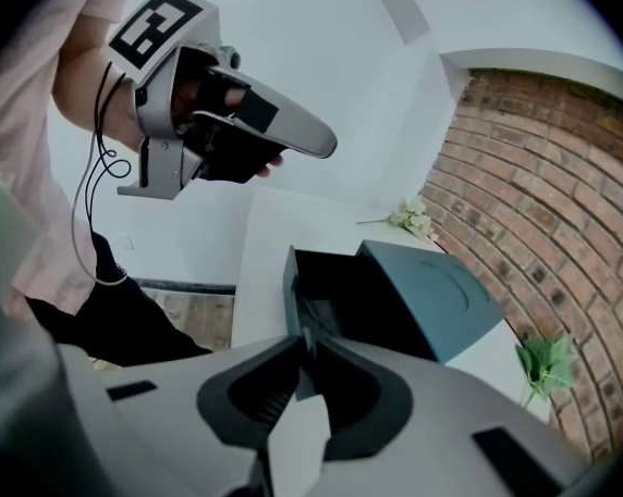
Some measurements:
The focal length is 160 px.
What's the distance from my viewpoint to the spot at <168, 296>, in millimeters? Close to 805 mm.
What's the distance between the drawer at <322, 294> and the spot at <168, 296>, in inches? Best guess: 44.5 in.
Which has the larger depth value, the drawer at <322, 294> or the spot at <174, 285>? The spot at <174, 285> is further away.
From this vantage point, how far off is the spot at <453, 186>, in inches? Around 17.6 in.
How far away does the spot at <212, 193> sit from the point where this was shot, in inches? Close to 22.6 in.
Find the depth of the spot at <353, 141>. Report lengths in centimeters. Estimated at 47.4 cm.
